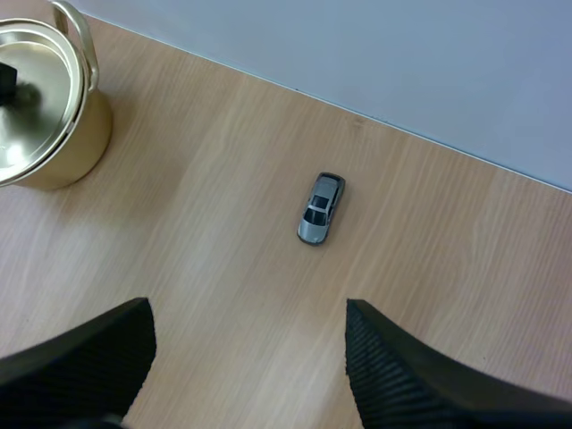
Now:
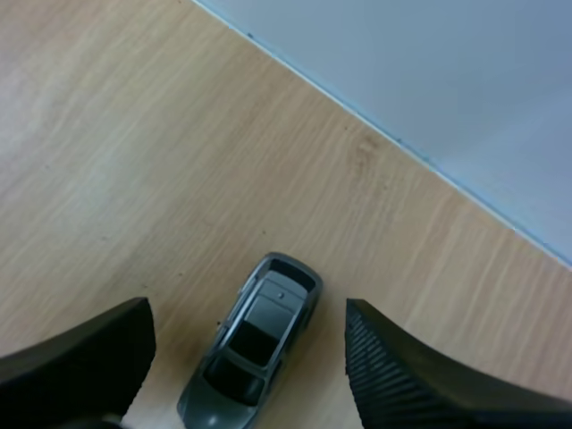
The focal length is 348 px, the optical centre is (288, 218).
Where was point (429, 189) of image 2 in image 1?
[389, 134]
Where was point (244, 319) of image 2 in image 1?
[315, 194]
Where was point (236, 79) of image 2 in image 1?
[294, 110]
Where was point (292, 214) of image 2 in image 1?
[329, 159]
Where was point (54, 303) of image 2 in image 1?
[243, 210]
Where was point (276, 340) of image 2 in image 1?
[328, 199]
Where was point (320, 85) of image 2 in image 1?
[331, 102]
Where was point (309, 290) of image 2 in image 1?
[338, 181]
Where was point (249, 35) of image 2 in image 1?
[296, 89]
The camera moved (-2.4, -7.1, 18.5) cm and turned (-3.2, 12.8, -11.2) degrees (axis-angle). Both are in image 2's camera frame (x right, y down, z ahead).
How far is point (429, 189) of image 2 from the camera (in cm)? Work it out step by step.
In image 1: (389, 134)
Lens distortion: small
With the camera's turn undone = (389, 134) rotated by (3.2, -12.8, 11.2) degrees = (325, 131)
Parallax in x = 325 - 429 = -104 px
Pixels from centre = 325 - 288 = 37 px
Depth = (focal length * move right - pixels from centre * move ahead) / parallax = (348 * (-2.4) - 37 * 18.5) / (-104) = (-835.2 - 684.5) / (-104) = -1519.7 / (-104) = 14.6 cm
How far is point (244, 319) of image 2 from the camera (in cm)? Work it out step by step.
In image 1: (315, 194)
Lens distortion: small
With the camera's turn undone = (315, 194) rotated by (3.2, -12.8, 11.2) degrees = (243, 172)
Parallax in y = 172 - 319 = -147 px
Pixels from centre = 172 - 218 = -46 px
Depth = (focal length * move down - pixels from centre * move ahead) / parallax = (348 * (-7.1) - (-46) * 18.5) / (-147) = (-2470.8 - (-851)) / (-147) = -1619.8 / (-147) = 11.0 cm
